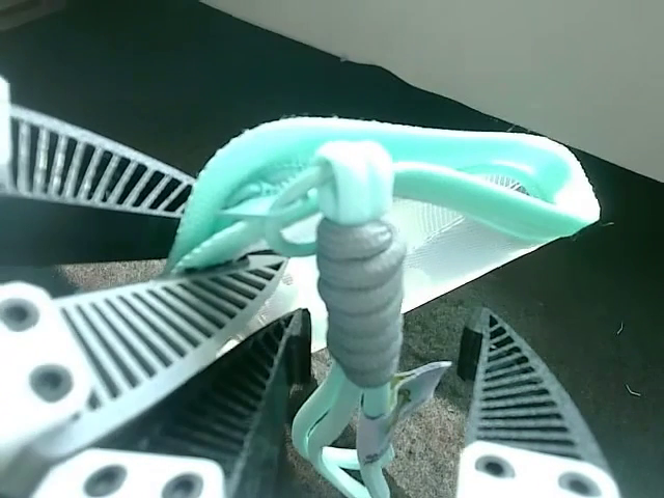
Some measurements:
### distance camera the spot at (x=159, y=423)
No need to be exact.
0.09 m, roughly.

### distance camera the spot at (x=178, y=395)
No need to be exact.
0.09 m, roughly.

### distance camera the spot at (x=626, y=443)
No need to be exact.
0.27 m, roughly.

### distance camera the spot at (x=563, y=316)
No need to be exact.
0.33 m, roughly.

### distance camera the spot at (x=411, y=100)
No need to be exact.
0.50 m, roughly.

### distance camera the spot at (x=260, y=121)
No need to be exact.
0.48 m, roughly.

